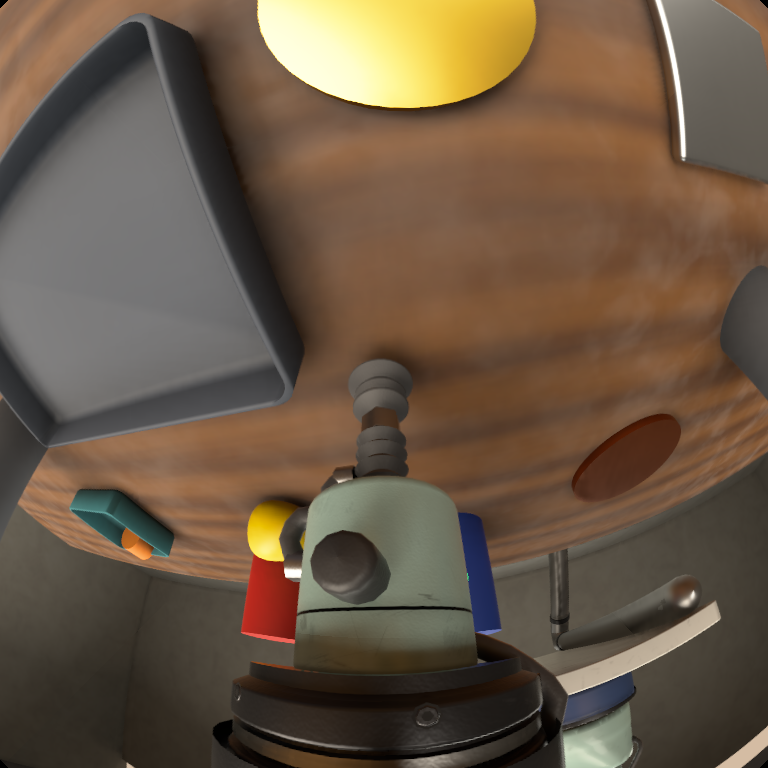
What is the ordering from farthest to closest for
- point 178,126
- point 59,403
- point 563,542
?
point 563,542
point 59,403
point 178,126

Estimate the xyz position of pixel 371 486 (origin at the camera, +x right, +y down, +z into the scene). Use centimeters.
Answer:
(-0.3, 2.2, 6.8)

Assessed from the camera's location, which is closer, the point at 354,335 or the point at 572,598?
the point at 354,335

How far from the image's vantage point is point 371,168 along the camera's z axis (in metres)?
0.085

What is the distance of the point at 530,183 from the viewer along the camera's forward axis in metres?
0.086

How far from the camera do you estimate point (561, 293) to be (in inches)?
4.43

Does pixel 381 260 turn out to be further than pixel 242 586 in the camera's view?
No

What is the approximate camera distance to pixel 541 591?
2.812 metres

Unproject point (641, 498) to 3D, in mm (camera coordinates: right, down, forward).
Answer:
(269, 120, 248)

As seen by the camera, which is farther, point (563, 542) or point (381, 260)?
point (563, 542)

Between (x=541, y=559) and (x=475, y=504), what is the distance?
137.12 inches

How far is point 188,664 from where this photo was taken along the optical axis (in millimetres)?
2679

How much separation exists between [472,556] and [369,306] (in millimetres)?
179

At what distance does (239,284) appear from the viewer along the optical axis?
3.16 inches

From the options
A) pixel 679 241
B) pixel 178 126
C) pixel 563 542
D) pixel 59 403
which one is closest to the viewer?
pixel 178 126

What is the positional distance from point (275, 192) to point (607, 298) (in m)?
0.135

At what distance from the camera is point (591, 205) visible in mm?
88

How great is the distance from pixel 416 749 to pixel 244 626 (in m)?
0.236

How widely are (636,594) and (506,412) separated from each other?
4.264 meters

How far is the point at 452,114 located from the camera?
0.073 metres

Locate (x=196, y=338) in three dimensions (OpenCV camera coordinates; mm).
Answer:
(-78, -19, 119)

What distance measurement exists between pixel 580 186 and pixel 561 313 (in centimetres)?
5.3

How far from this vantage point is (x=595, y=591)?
2.567 m
